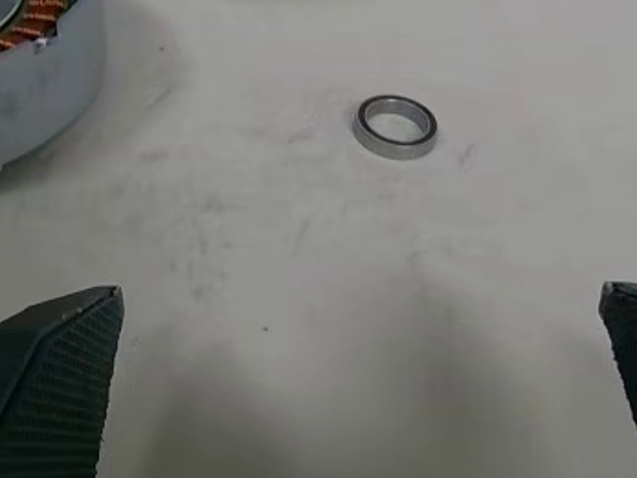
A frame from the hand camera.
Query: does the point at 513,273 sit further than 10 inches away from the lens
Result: no
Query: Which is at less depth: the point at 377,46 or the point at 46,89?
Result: The nearer to the camera, of the point at 377,46 and the point at 46,89, is the point at 46,89.
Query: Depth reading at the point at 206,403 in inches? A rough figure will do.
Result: Looking through the camera, the point at 206,403 is about 5 inches away.
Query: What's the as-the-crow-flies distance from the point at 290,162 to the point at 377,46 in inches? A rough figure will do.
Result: Straight-line distance, the point at 290,162 to the point at 377,46: 2 inches.
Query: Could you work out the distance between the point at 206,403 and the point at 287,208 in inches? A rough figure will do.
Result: As the crow flies, the point at 206,403 to the point at 287,208 is 2 inches.
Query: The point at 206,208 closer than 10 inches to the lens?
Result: yes
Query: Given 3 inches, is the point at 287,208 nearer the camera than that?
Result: no
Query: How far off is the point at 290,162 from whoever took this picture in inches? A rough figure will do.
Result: The estimated depth of the point at 290,162 from the camera is 6 inches.
